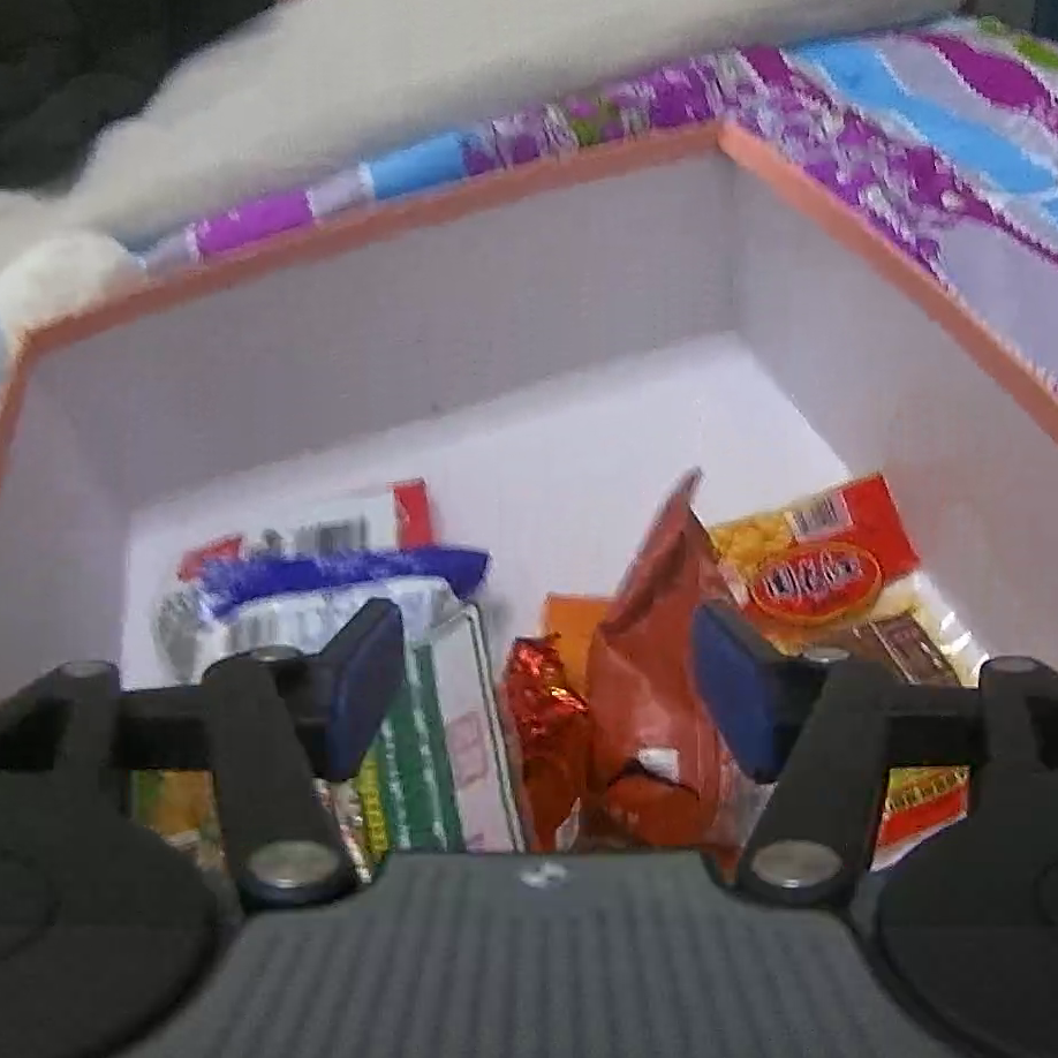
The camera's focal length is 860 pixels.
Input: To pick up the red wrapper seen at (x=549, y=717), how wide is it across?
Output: 2.0 cm
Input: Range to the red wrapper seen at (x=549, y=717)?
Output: 23.2 cm
